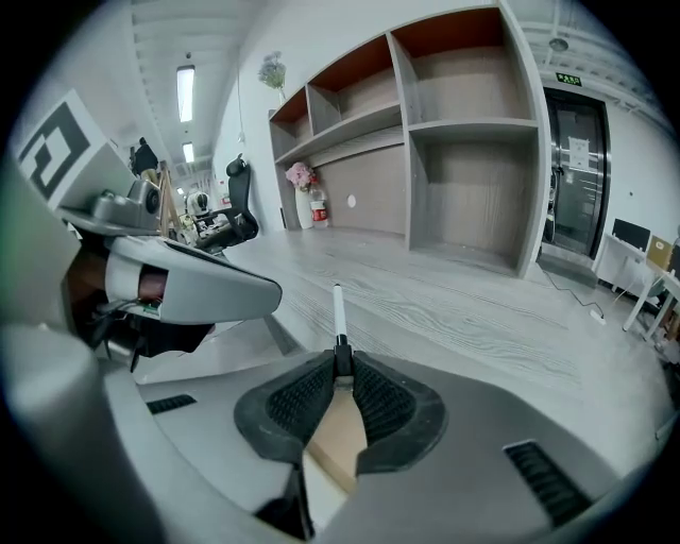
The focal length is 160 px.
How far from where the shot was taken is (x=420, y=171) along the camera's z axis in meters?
0.326

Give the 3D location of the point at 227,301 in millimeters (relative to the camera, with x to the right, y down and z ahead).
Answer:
(-66, 16, 80)

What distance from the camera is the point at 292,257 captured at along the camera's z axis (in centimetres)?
41.7

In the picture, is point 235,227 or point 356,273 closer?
point 356,273

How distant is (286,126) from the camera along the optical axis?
58.2 centimetres

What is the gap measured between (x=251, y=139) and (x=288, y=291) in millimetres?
1603

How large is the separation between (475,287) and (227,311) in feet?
1.007

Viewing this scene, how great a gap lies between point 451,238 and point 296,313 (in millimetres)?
434

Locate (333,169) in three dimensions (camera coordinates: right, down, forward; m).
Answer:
(-0.041, -0.428, 0.595)

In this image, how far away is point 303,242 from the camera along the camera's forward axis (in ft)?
1.759

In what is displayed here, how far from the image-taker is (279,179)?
666 mm

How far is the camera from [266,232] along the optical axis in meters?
1.496

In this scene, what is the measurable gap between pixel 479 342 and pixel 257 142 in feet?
5.348

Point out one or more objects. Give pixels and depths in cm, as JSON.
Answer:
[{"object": "pen", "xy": [338, 311], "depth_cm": 14.4}]

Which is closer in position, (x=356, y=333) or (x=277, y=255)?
(x=356, y=333)

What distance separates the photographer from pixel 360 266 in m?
0.325

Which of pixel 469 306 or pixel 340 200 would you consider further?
pixel 340 200

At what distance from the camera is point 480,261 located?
0.927ft
